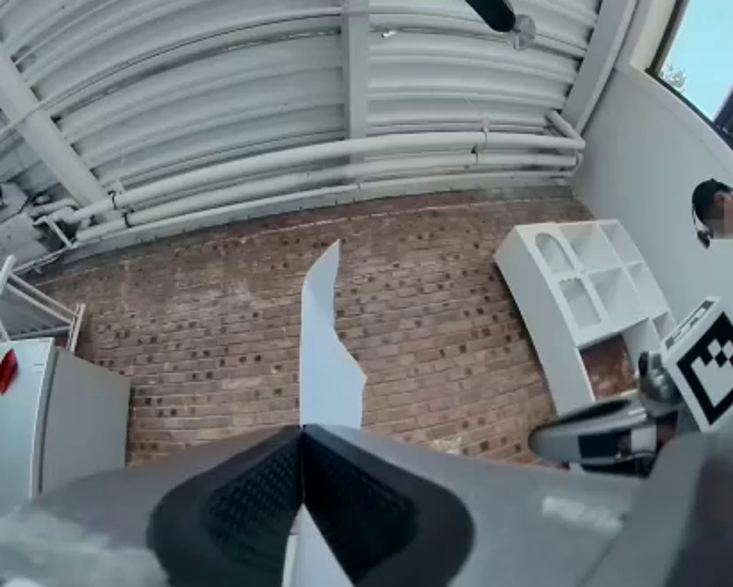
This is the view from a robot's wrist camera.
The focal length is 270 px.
Find the real distance, not the image one, between pixel column 156, row 438 and pixel column 316, row 222. Measure in feet.
About 4.9 ft
What distance separates pixel column 478, row 157 from the camera? Measure in feet.
About 5.2 ft
Is the gap between the camera and pixel column 273, row 81 smaller than 2.4 ft? Yes or no?
No
Measure pixel column 273, row 81 to pixel column 464, row 197, straight line. Measure in feet.
About 4.6 ft
Which of pixel column 156, row 438 and pixel column 82, row 471 is at the greater distance from the camera?
Pixel column 156, row 438
How far does the camera sit from pixel column 316, row 222? Measure in feet.
About 5.3 ft
Please tell me the depth of pixel column 464, row 197 as seen from the camera. Measure in feet.
About 5.9 ft
what is distance of pixel column 416, row 284 to the camera
Measure in feet.
About 4.8 ft
